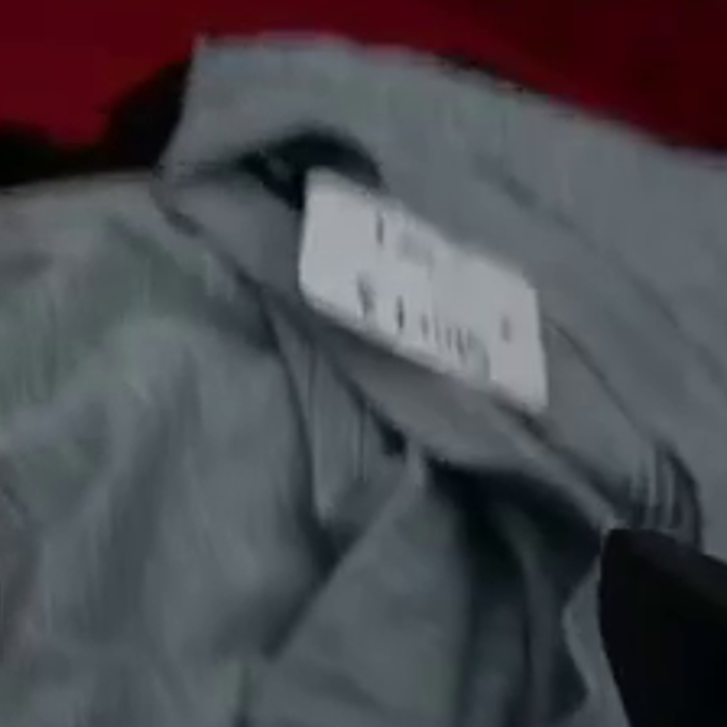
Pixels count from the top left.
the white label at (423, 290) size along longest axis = 4.9 cm
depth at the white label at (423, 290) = 18.6 cm
